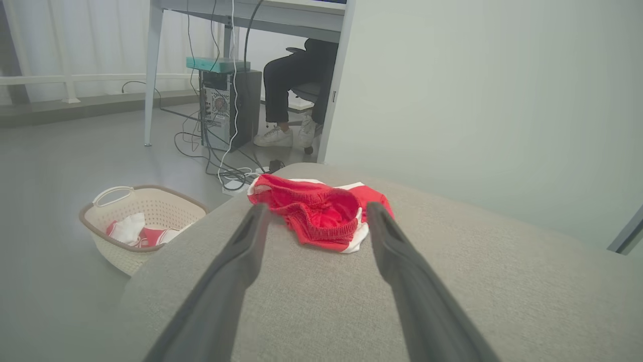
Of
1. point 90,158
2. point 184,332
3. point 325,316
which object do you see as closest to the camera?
point 184,332

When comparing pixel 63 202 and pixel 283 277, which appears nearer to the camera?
pixel 283 277

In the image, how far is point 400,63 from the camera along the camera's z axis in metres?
0.77

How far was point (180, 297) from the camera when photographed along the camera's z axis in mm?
244

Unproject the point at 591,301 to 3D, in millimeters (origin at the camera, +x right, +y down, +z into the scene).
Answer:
(361, 148, 311)

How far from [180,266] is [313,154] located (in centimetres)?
149.7

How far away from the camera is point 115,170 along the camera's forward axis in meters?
1.20

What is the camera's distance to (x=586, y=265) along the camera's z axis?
15.37 inches

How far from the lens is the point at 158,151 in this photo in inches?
56.62

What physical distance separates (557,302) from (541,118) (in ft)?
2.04

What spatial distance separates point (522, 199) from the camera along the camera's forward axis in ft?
2.58

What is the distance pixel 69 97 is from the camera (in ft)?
5.14

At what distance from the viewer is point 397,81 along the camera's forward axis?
79.7cm

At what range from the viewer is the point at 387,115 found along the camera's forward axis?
33.36 inches

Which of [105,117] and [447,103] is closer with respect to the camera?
[447,103]

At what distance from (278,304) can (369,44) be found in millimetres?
815

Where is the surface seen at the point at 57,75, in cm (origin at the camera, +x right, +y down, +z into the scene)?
(-167.9, -73.6, 144.5)

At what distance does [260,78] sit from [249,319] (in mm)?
1797

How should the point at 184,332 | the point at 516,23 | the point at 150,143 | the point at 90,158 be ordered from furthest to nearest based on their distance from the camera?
1. the point at 150,143
2. the point at 90,158
3. the point at 516,23
4. the point at 184,332

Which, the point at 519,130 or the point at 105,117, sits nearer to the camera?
the point at 519,130

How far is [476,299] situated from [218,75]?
1.49 metres

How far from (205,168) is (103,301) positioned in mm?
862

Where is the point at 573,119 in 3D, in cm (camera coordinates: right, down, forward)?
(70.7, -20.3, 66.6)
